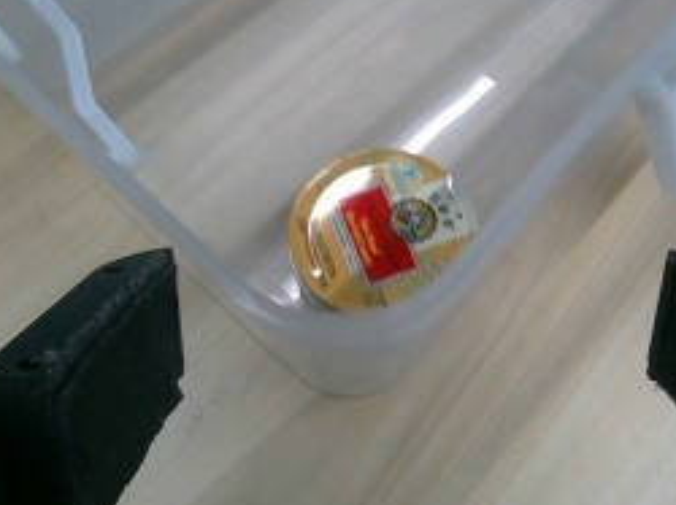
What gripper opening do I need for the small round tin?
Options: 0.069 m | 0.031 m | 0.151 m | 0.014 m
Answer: 0.069 m
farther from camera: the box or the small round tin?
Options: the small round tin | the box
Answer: the box
